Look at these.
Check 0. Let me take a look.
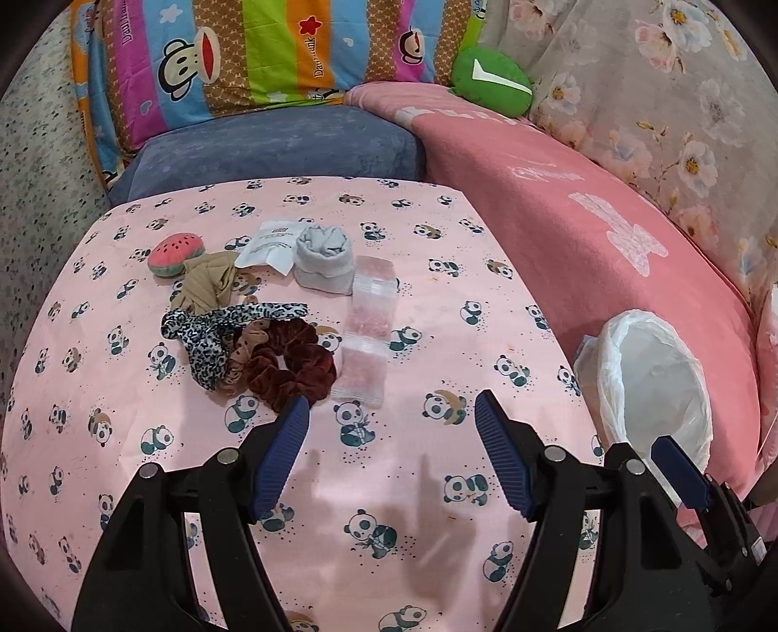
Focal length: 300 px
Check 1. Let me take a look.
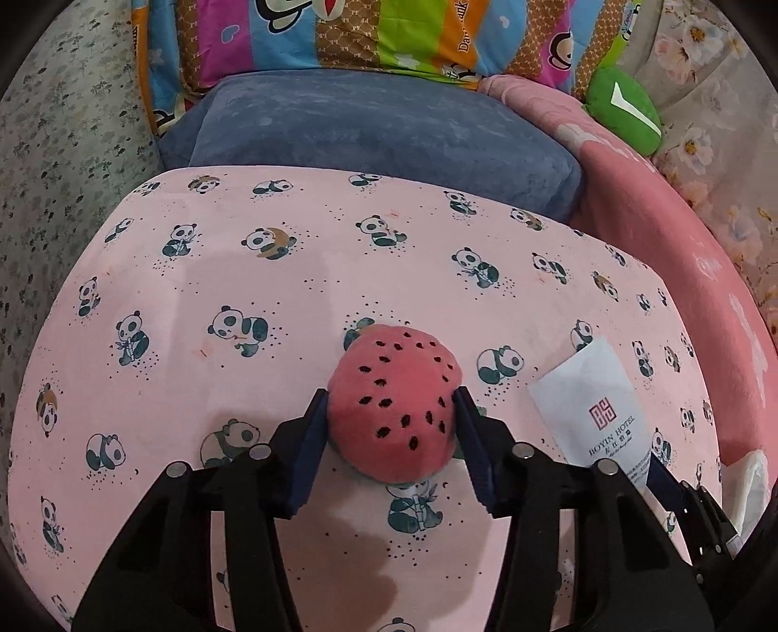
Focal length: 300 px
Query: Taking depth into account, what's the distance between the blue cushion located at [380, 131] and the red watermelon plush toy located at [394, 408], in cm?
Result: 34.8
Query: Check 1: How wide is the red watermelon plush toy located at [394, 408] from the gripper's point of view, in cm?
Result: 4.8
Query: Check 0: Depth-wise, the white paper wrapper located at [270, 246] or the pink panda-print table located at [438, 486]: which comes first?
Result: pink panda-print table
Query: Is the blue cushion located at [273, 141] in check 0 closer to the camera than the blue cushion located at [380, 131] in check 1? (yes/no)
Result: No
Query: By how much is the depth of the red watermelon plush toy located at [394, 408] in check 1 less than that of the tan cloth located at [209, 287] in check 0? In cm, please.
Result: 11.9
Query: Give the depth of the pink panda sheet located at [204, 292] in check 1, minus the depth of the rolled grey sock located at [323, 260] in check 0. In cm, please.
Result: -8.8
